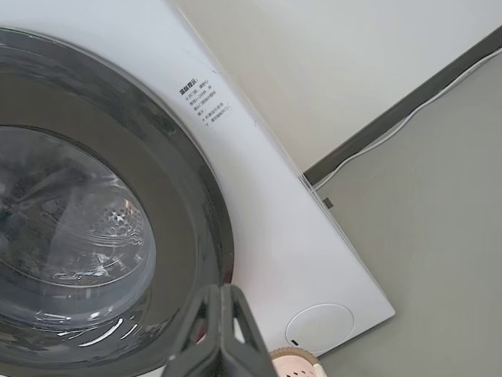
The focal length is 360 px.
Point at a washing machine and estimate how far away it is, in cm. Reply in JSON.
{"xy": [24, 171], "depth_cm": 43.1}
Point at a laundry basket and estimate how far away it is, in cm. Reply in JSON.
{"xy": [302, 375], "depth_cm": 53.3}
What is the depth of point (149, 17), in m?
0.345
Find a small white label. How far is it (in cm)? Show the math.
Position in the image: (201, 96)
Opposite edges: (189, 82), (219, 118)
Apparent span = √((219 - 189)² + (118 - 82)²) = 47 px
Physical span ≈ 5.0 cm
Distance from the camera = focal length × physical span / apparent span = 360 × 5.0 / 47 = 38.3 cm
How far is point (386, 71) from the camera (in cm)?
83.2
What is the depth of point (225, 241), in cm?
44.0
